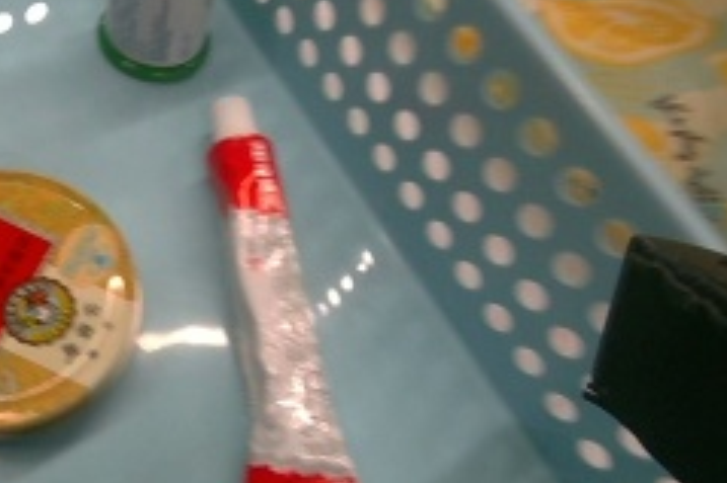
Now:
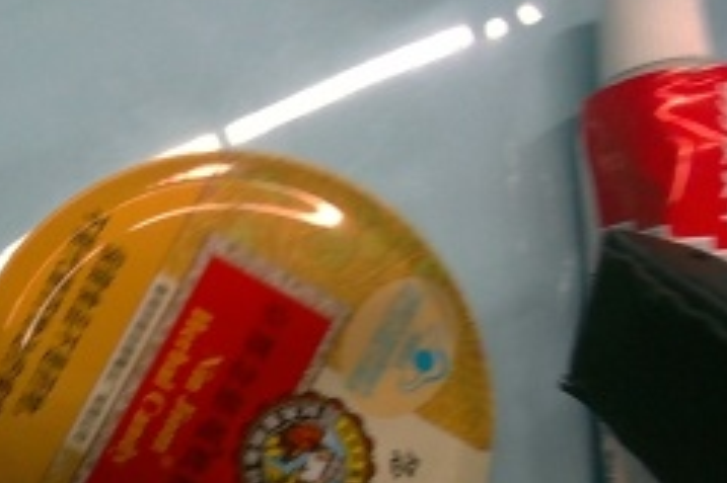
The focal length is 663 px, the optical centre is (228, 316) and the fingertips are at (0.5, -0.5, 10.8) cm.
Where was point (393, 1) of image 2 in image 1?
[113, 120]
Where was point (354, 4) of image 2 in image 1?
[91, 122]
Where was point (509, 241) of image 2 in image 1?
[179, 229]
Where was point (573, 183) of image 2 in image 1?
[214, 204]
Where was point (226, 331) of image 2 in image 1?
out of view
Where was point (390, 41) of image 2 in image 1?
[111, 138]
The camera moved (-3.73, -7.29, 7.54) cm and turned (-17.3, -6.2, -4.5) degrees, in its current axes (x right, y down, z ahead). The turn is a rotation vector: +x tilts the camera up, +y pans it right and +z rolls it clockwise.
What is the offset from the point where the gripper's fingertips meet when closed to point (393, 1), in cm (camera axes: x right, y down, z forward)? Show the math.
In image 1: (113, 120)
Lens distortion: small
Corrected for the turn = (113, 120) rotated by (17.3, 6.2, 4.5) degrees = (201, -130)
Parallax in x = 201 - 393 = -192 px
Pixels from centre = 201 - 228 = -27 px
Depth = (focal length * move right - pixels from centre * move ahead) / parallax = (663 * (-3.73) - (-27) * 7.54) / (-192) = (-2472.99 - (-203.58)) / (-192) = -2269.41 / (-192) = 11.8 cm
Right of the camera = (x - centre x) * depth / focal length = (393 - 228) * 11.8 / 663 = 2.9 cm
Down from the camera = (y - centre y) * depth / focal length = (1 - 316) * 11.8 / 663 = -5.6 cm
Offset = (right, down, depth) - fingertips = (2.9, -5.6, 11.8) - (0.5, -0.5, 10.8) = (2.4, -5.1, 1.0) cm
Between the fingers? no
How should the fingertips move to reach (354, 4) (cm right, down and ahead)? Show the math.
In image 1: (91, 122)
Lens distortion: small
Corrected for the turn = (91, 122) rotated by (17.3, 6.2, 4.5) degrees = (176, -128)
Parallax in x = 176 - 354 = -178 px
Pixels from centre = 176 - 228 = -52 px
Depth = (focal length * move right - pixels from centre * move ahead) / parallax = (663 * (-3.73) - (-52) * 7.54) / (-178) = (-2472.99 - (-392.08)) / (-178) = -2080.91 / (-178) = 11.7 cm
Right of the camera = (x - centre x) * depth / focal length = (354 - 228) * 11.7 / 663 = 2.2 cm
Down from the camera = (y - centre y) * depth / focal length = (4 - 316) * 11.7 / 663 = -5.5 cm
Offset = (right, down, depth) - fingertips = (2.2, -5.5, 11.7) - (0.5, -0.5, 10.8) = (1.7, -5.0, 0.9) cm
Between the fingers? no
